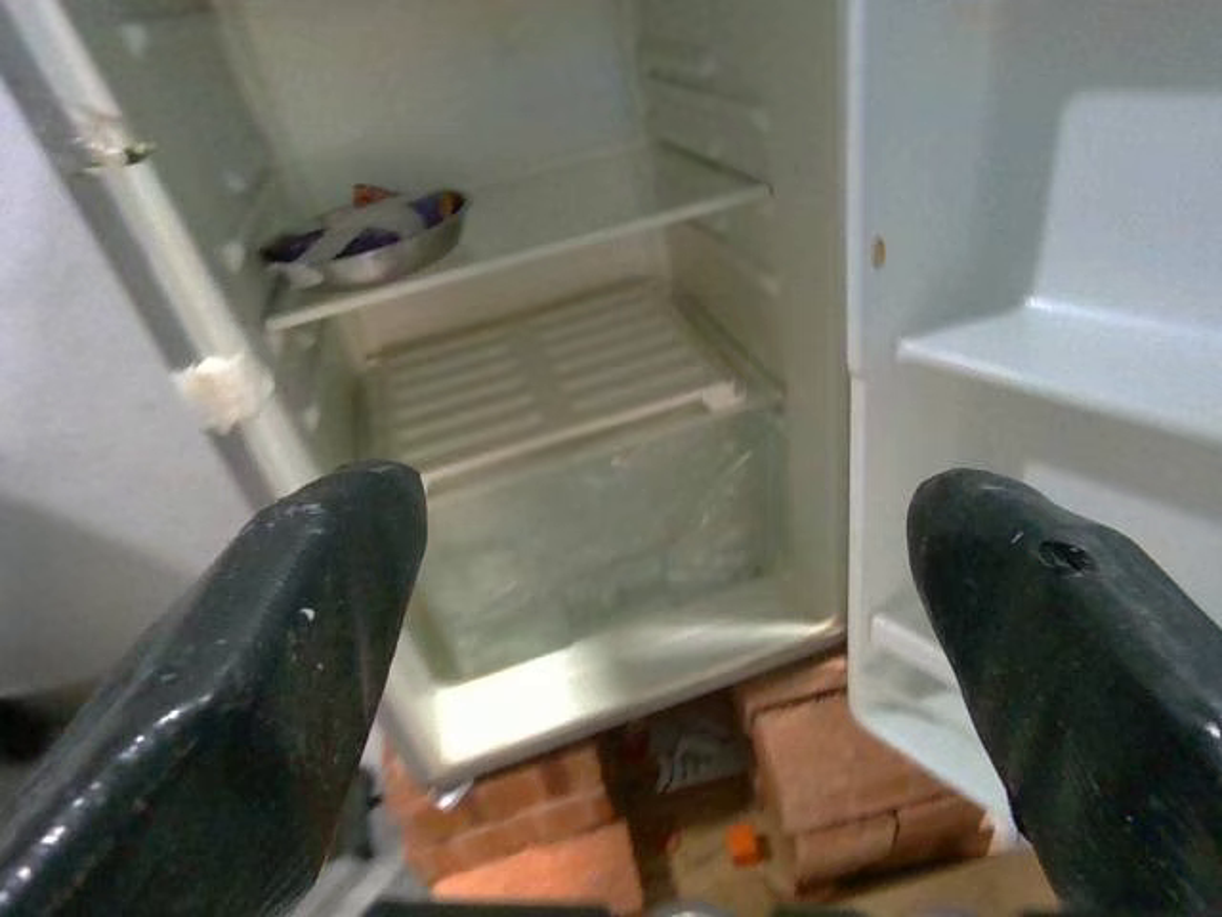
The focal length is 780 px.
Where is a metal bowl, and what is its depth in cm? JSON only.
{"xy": [388, 262], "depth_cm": 52.8}
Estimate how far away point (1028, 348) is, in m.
0.39
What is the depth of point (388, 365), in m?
0.78
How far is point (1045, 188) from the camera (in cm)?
38.1
